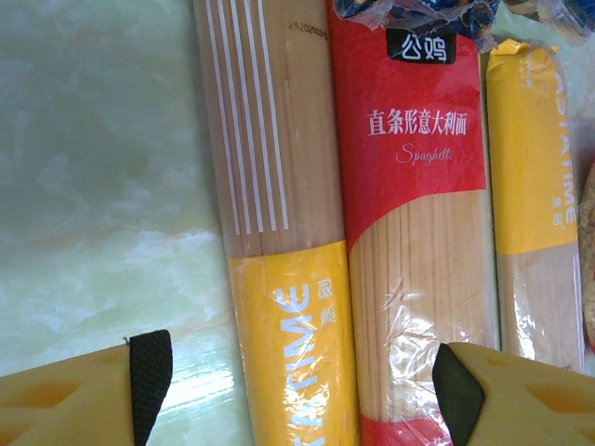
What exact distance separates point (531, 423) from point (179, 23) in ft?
0.624

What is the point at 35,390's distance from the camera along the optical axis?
6.8cm

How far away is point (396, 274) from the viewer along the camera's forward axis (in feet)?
0.580

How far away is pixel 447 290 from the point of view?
188mm

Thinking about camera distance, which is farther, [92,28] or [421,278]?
[421,278]

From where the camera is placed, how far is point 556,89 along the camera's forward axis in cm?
27.5

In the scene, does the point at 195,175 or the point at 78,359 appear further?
the point at 195,175

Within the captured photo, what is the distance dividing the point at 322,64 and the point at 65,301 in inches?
6.12

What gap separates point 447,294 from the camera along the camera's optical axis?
188 mm

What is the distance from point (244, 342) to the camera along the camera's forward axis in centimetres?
17.4

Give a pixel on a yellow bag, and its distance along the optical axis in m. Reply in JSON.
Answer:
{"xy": [280, 280], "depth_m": 0.165}

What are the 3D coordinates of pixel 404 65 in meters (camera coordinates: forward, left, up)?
(0.172, -0.051, 0.074)

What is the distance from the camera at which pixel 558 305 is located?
28.3 cm

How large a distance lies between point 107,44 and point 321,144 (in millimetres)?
103

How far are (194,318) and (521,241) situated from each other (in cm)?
24.0

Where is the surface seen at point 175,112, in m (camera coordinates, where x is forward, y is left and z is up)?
(0.169, 0.057, 0.051)

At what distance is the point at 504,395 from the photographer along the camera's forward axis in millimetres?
64

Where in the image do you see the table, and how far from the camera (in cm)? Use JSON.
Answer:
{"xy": [94, 186], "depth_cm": 15.4}

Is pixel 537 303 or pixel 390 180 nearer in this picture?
pixel 390 180
